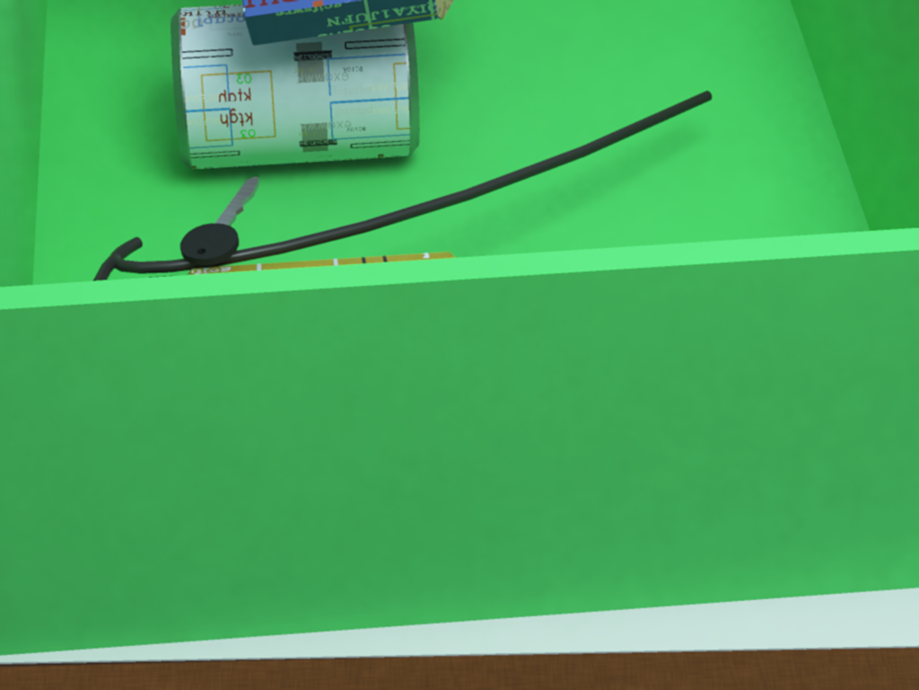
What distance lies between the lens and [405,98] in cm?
115.8

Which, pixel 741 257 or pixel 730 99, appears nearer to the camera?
pixel 741 257

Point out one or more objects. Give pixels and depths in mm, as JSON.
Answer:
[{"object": "key", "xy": [220, 234], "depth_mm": 1058}]

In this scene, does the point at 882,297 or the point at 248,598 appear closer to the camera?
the point at 882,297

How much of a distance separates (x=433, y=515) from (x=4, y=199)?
235mm

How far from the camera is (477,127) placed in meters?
1.225

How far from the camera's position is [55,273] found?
1.144m

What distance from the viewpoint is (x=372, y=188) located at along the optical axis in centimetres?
118.9

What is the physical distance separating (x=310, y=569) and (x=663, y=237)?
281mm

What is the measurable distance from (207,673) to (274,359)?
3.213 feet

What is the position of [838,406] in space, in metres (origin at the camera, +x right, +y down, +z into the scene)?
(0.137, 0.022, 0.931)

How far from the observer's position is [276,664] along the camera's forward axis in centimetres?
184.3

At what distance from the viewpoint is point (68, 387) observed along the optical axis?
2.923 feet

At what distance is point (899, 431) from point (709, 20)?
1.318 feet

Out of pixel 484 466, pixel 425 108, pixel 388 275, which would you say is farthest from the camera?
pixel 425 108

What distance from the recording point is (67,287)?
874 mm

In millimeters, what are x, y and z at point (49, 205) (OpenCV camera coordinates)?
(-188, -64, 1181)

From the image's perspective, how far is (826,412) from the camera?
0.933 metres
